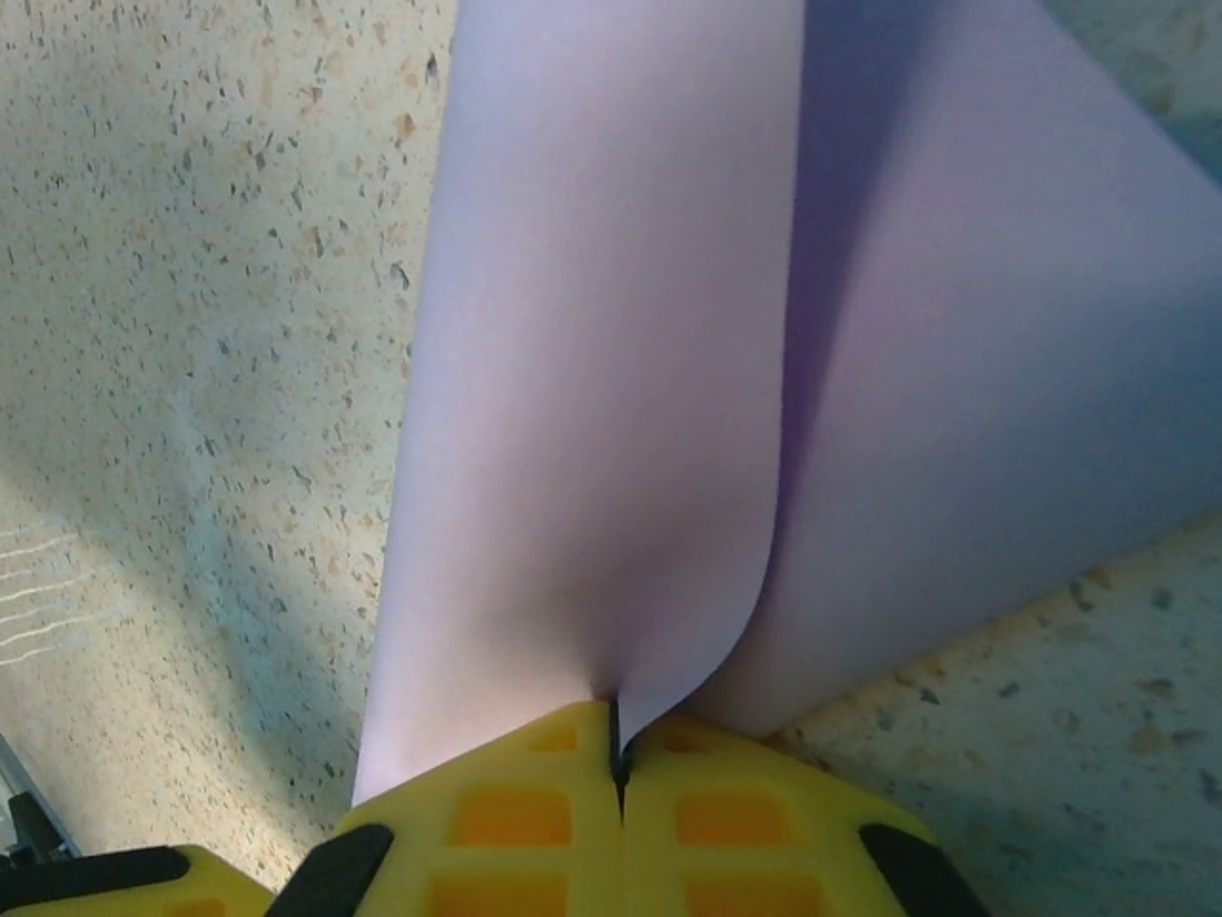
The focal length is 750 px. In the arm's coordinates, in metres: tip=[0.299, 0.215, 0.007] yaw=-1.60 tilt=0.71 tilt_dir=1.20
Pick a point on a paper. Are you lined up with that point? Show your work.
Paper: pixel (990, 314)
Going straight down, the gripper lands at: (635, 736)
Gap right in the picture: about 0.036 m
Gap up in the picture: about 0.053 m
Picture right, in the arm's axes = (cos(yaw), sin(yaw)) = (cos(-1.60), sin(-1.60)) = (-0.029, -1.000)
Picture up, in the arm's axes = (-sin(yaw), cos(yaw)) = (1.000, -0.029)
Move = gap right * picture right + gap up * picture up = 0.036 * (-0.029, -1.000) + 0.053 * (1.000, -0.029) = (0.052, -0.038) m
New position = tip + move = (0.299, 0.215) + (0.052, -0.038) = (0.351, 0.177) m
Distance to move = sqrt(0.052^2 + (-0.038)^2) = 0.064 m
Lined up (within 0.02 m)? 0.064 >= 0.02, so no
